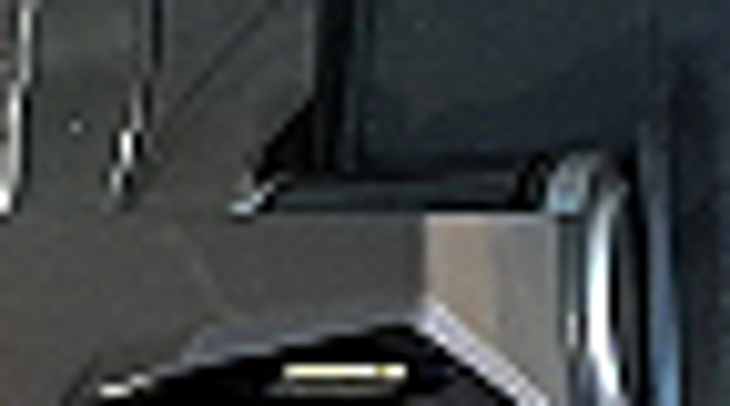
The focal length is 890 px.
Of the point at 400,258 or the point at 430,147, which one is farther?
the point at 430,147

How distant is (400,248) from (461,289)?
0.106 ft

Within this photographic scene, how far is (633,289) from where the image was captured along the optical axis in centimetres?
34.3

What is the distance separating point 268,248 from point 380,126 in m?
0.308

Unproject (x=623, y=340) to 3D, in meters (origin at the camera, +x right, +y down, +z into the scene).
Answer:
(0.099, 0.053, 0.330)

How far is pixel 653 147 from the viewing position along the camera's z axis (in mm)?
353

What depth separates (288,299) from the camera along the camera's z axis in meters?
0.207

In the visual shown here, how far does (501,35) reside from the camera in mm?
479

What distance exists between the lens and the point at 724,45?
1.261 ft

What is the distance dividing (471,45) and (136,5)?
0.720ft

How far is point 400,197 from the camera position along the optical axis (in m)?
0.368

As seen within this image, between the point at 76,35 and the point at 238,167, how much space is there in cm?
16.2

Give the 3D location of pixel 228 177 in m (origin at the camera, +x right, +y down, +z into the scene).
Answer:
(-0.074, -0.014, 0.523)

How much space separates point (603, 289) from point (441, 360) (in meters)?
0.078

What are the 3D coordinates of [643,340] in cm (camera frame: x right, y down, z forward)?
(11.5, 5.7, 35.3)

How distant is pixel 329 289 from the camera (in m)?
0.219

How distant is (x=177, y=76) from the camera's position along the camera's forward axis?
555 millimetres

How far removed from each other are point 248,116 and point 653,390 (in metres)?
0.278

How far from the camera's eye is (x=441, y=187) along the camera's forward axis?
0.366 m
